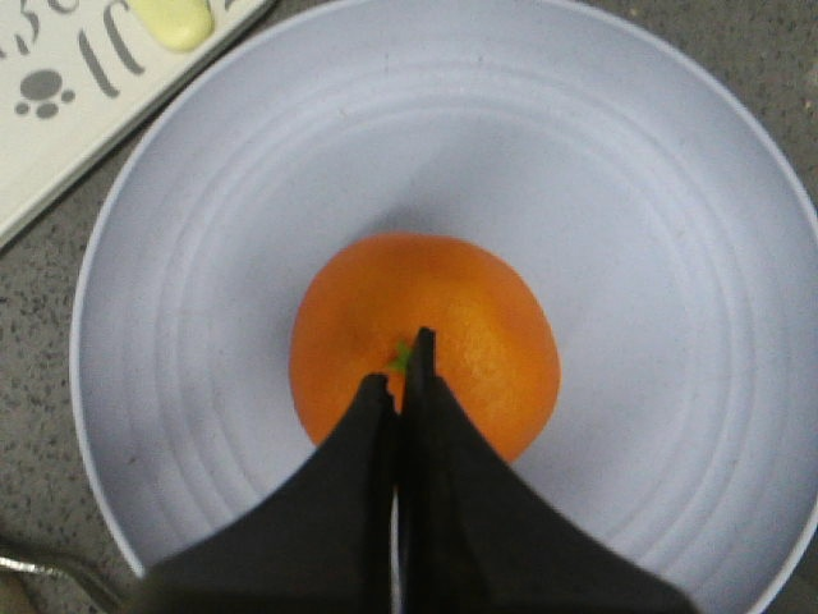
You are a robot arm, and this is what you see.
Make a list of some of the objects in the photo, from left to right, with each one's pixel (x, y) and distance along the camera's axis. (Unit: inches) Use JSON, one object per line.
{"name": "metal spoon", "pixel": [13, 558], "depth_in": 7.5}
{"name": "white tray", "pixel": [76, 77], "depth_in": 8.8}
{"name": "orange fruit", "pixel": [496, 351], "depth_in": 5.9}

